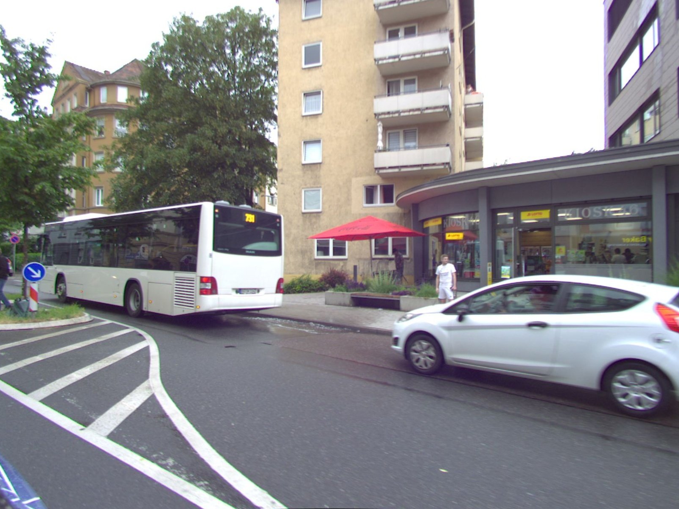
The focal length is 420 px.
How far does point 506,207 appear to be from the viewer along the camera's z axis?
15.1m

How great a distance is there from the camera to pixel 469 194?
52.8ft

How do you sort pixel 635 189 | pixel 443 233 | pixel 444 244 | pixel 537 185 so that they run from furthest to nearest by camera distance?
pixel 443 233
pixel 444 244
pixel 537 185
pixel 635 189

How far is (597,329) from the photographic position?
4604mm

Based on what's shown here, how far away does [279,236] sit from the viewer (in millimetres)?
10797

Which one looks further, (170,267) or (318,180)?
(318,180)

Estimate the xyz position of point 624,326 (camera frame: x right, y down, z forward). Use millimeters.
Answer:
(2973, 729, 4464)

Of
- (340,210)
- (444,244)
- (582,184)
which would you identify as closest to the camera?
(582,184)

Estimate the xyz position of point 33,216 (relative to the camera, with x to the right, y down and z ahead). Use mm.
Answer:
(-7333, -879, 10008)

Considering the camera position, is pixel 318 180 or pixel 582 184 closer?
pixel 582 184

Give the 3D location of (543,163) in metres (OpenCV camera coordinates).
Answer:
(6.45, -2.79, 13.51)

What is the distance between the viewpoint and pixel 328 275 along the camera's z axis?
20914 mm

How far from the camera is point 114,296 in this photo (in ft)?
40.1

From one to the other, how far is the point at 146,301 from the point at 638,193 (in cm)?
1428

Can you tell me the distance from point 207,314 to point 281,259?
93.6 inches

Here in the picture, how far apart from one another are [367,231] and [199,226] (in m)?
6.51

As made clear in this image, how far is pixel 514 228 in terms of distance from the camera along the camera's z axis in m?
14.2

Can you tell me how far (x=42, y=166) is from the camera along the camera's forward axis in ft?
31.5

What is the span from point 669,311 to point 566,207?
10114 millimetres

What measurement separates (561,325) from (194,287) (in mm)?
7596

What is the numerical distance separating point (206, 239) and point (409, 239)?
14494mm

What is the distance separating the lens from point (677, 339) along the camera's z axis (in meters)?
4.19

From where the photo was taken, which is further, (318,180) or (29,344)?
(318,180)
